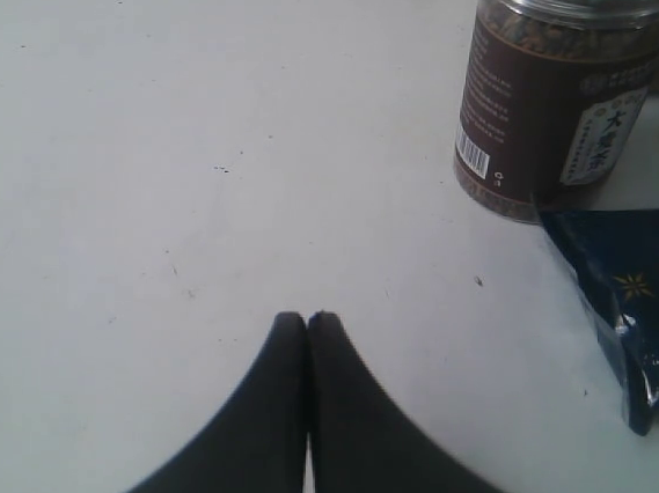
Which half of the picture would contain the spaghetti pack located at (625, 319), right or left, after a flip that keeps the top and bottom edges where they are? left
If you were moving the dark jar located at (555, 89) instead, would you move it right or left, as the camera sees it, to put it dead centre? left
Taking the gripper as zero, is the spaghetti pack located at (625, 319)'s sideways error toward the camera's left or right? right
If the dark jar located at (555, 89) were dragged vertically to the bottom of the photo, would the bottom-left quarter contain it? no
